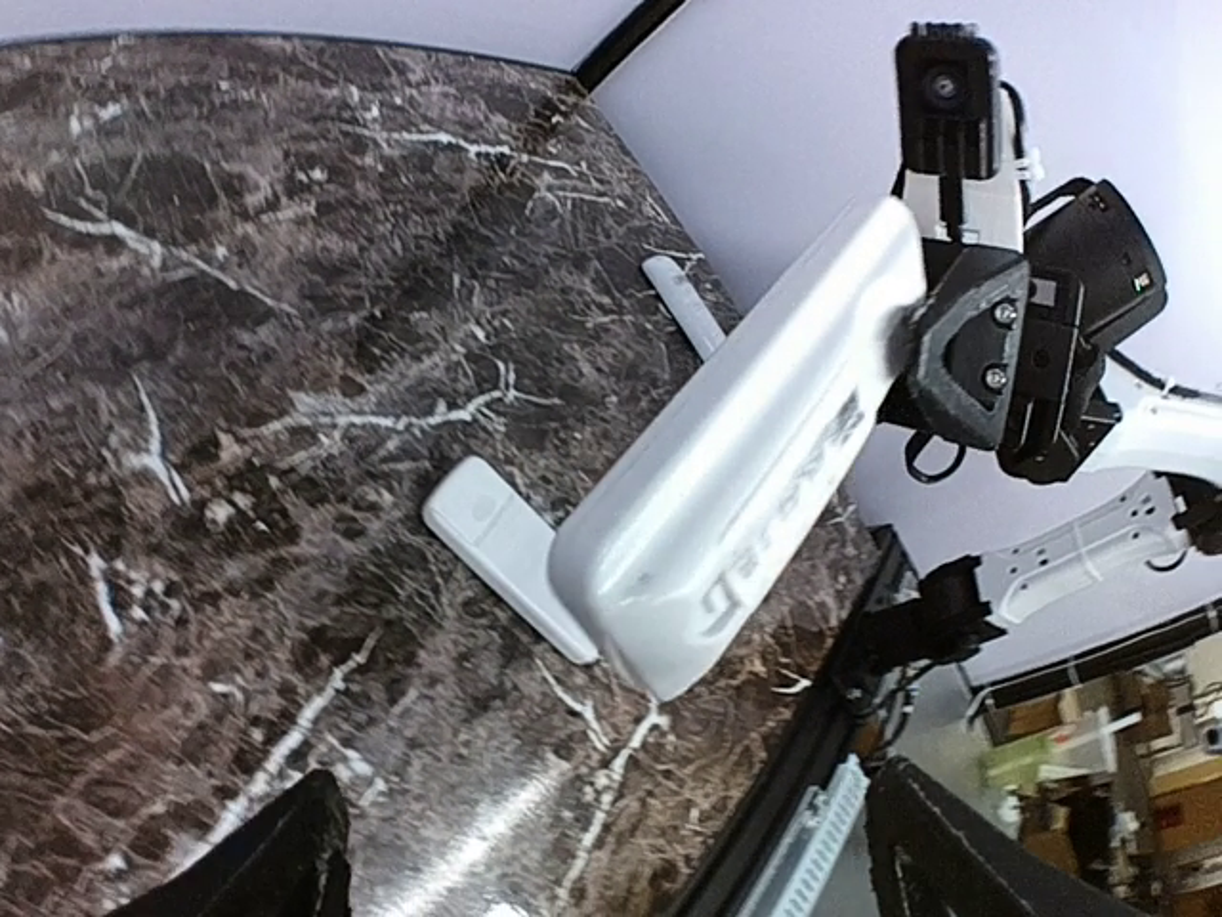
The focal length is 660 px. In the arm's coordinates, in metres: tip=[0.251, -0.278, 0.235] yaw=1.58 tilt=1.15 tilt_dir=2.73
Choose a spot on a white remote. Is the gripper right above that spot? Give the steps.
White remote: at (478, 514)
Going straight down, the gripper lands at: (258, 797)
Error right in the image: about 0.091 m
Error up in the image: about 0.165 m
Image right, in the arm's axes = (cos(yaw), sin(yaw)) = (cos(1.58), sin(1.58)) = (-0.009, 1.000)
Image up, in the arm's axes = (-sin(yaw), cos(yaw)) = (-1.000, -0.009)
Move = error right * image right + error up * image up = 0.091 * (-0.009, 1.000) + 0.165 * (-1.000, -0.009) = (-0.166, 0.090) m
Target = tip + move = (0.251, -0.278) + (-0.166, 0.090) = (0.085, -0.188) m
Distance to move = sqrt((-0.166)^2 + 0.090^2) = 0.189 m
Lined up (within 0.02 m)? 0.189 >= 0.02, so no
